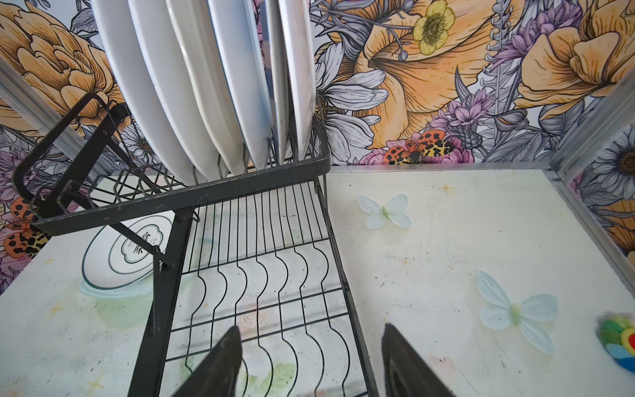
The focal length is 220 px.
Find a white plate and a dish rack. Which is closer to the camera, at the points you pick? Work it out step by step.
White plate: at (150, 17), depth ≈ 12.9 cm
Dish rack: at (248, 269), depth ≈ 40.2 cm
Compare the depths: 12.9 < 40.2
Closer: white plate
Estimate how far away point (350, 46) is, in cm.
38.5
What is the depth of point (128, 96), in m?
0.139
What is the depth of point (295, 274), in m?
0.384
